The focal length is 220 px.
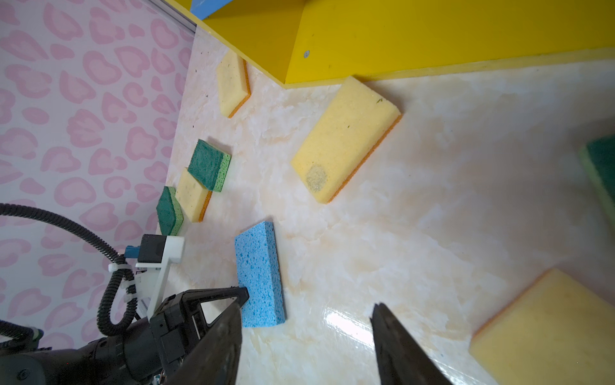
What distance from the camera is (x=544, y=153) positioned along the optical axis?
5.67 inches

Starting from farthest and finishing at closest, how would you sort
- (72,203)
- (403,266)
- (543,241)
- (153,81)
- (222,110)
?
(153,81) → (72,203) → (222,110) → (403,266) → (543,241)

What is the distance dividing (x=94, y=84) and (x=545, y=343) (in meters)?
0.857

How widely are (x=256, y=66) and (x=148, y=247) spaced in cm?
24.8

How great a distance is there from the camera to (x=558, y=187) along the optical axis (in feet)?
0.452

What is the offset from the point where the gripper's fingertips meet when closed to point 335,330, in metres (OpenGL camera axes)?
(0.032, -0.081, -0.126)

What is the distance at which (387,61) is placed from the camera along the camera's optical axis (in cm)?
21.3

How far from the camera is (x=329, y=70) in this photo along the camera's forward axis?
258 millimetres

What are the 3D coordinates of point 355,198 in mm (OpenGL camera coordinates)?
(52, -5, -228)

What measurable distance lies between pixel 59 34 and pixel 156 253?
608 millimetres

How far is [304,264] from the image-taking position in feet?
0.845

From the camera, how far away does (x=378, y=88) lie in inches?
8.99

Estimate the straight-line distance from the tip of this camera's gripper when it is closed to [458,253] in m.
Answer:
0.138

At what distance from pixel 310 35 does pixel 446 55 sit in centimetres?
17.9

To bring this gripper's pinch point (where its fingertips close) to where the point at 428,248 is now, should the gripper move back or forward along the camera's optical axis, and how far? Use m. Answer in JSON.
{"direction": "forward", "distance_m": 0.085}

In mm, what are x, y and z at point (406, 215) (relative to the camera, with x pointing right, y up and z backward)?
(91, -18, -193)

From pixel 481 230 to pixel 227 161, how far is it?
14.58 inches

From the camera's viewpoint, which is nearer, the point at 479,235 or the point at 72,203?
the point at 479,235

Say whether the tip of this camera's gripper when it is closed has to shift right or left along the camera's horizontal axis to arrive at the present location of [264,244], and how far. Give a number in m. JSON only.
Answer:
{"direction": "left", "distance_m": 0.054}

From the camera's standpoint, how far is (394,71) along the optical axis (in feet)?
0.681

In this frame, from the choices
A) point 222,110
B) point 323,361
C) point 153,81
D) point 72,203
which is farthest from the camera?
point 153,81

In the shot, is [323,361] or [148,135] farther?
[148,135]

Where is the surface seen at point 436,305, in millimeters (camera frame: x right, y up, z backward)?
(103, -83, -170)

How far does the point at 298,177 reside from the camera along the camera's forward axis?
0.934 feet

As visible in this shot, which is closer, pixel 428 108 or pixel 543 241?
pixel 543 241

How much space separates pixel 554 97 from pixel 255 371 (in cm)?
39.1

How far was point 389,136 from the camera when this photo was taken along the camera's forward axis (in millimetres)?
213
